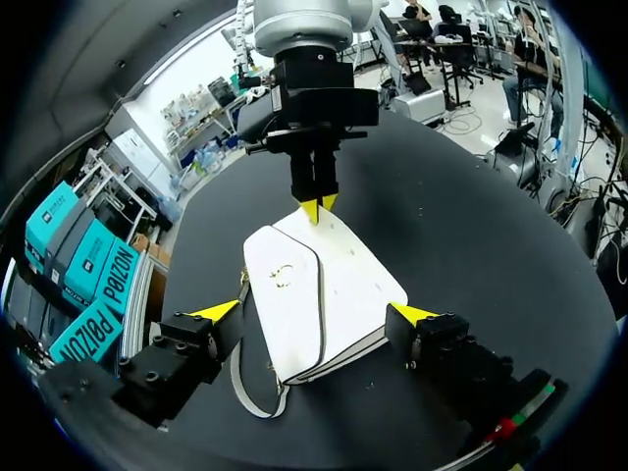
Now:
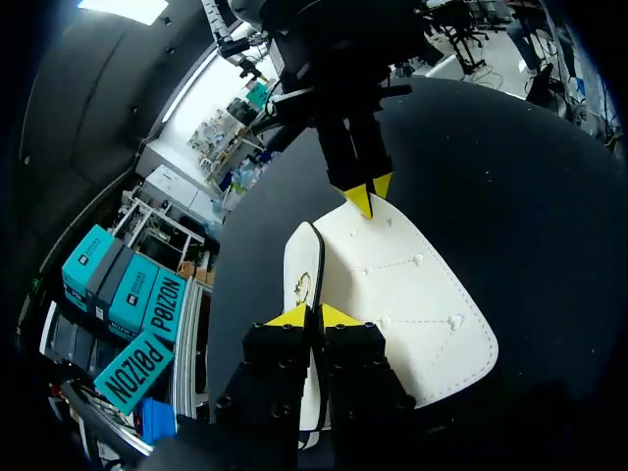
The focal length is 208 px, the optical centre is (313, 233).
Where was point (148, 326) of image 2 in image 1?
[101, 295]
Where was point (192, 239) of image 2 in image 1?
[145, 212]
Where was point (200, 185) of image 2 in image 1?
[163, 158]
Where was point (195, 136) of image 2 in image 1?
[170, 106]
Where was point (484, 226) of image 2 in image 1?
[406, 250]
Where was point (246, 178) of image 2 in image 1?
[209, 159]
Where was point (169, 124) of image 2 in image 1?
[149, 87]
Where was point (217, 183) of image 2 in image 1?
[179, 158]
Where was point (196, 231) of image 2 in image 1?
[150, 204]
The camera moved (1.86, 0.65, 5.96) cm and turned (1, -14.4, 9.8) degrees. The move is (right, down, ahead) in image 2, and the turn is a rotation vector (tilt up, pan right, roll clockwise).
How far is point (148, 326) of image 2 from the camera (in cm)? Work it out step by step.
In image 1: (101, 295)
Lens distortion: too large to triangulate
Depth ≈ 56.9 cm
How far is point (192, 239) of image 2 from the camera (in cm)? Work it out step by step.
In image 1: (145, 212)
Lens distortion: too large to triangulate
Depth ≈ 339.3 cm
